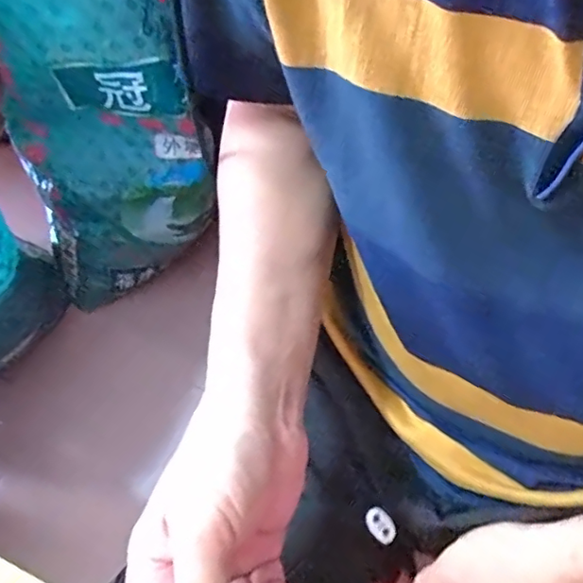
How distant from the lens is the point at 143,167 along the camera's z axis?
0.76m

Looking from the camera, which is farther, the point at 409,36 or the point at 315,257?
the point at 315,257

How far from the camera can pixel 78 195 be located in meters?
0.79

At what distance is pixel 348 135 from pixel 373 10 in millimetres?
63

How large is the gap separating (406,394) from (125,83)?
49.8 centimetres

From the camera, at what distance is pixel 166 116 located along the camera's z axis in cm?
68.1

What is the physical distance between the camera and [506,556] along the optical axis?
0.32m

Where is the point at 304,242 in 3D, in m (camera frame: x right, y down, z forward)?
(0.009, -0.031, 0.344)

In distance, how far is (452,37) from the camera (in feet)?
0.65

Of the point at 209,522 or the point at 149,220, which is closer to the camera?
the point at 209,522

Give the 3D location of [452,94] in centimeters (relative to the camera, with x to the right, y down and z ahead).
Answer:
(6.3, -7.7, 21.4)

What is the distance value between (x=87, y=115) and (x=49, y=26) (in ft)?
0.41

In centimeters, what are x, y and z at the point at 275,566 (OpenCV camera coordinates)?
(-0.8, 14.2, 29.5)

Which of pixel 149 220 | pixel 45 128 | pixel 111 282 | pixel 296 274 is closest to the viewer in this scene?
pixel 296 274

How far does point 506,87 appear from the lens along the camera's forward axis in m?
0.20

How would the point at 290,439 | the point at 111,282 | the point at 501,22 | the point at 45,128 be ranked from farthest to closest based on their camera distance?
the point at 111,282
the point at 45,128
the point at 290,439
the point at 501,22

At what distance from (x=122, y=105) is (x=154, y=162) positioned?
0.09 metres

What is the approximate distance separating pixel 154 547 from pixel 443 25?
0.25 meters

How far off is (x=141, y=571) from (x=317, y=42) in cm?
25.0

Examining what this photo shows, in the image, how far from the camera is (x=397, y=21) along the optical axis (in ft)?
0.68

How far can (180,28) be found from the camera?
0.66m

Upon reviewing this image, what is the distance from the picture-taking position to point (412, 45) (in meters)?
0.21

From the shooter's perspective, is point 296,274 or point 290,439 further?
point 296,274
